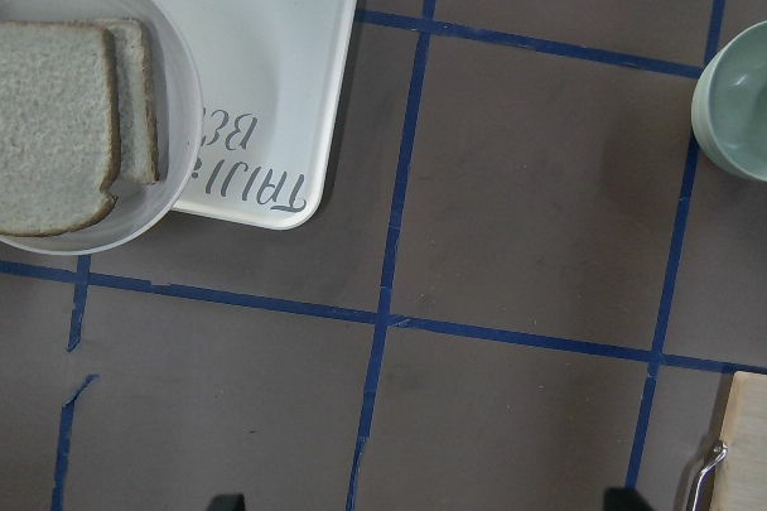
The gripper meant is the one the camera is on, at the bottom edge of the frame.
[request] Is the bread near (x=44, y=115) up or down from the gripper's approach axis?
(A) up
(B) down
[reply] A
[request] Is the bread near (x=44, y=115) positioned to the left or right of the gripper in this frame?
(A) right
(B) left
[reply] B
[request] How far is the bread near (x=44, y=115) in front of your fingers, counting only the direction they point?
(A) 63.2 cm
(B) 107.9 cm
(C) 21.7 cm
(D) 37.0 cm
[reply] C
